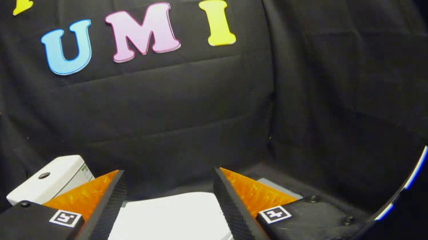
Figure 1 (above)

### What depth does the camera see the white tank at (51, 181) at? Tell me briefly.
Roughly 0.351 m.

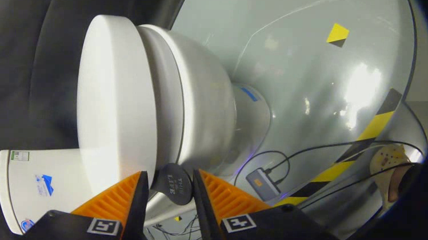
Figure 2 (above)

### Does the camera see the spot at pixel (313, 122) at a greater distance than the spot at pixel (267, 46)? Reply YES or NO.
NO

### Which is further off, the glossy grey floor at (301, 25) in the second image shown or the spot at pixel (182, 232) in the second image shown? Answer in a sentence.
The spot at pixel (182, 232) in the second image shown is the farther one.

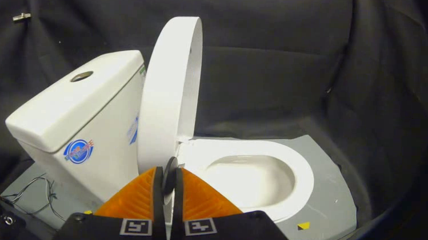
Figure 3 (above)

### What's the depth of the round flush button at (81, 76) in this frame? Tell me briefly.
Roughly 0.278 m from the viewpoint.

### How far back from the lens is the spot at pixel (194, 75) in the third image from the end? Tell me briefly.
Estimated at 0.923 m.

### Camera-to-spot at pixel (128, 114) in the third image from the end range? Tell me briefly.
0.896 m from the camera.

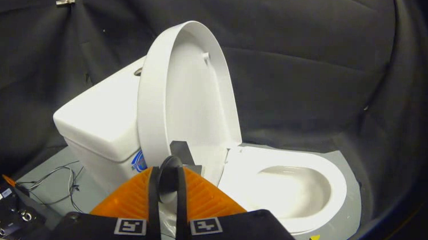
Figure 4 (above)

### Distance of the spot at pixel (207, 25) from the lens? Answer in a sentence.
That's 0.704 m.

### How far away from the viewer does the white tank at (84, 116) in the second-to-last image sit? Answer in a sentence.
I'd say 0.219 m.

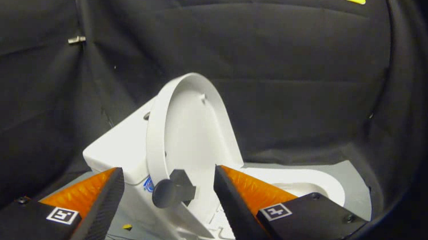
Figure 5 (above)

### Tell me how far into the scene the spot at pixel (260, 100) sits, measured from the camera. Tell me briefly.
0.903 m or so.

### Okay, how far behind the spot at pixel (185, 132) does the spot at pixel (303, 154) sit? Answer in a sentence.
Depth difference is 0.656 m.

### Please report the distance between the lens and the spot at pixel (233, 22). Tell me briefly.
About 0.715 m from the camera.

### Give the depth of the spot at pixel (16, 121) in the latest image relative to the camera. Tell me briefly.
Depth: 0.574 m.

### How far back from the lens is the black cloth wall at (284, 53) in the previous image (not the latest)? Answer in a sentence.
The black cloth wall at (284, 53) in the previous image (not the latest) sits about 0.738 m away.

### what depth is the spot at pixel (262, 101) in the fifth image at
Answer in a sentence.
It's 0.903 m away.

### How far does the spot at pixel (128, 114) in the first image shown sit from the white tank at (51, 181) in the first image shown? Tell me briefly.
Around 0.601 m.

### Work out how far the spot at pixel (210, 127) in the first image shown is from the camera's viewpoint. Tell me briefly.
1.045 m.

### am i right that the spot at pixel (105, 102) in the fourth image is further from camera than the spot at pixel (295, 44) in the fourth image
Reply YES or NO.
NO

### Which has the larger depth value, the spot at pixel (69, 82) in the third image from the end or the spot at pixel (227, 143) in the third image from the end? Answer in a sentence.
That's the spot at pixel (227, 143) in the third image from the end.

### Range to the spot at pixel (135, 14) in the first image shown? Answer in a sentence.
That's 0.796 m.

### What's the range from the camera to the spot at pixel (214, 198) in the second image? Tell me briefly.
Looks like 0.109 m.

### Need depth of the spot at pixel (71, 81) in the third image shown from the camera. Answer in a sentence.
Its depth is about 0.260 m.

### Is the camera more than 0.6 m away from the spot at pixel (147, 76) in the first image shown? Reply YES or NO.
YES

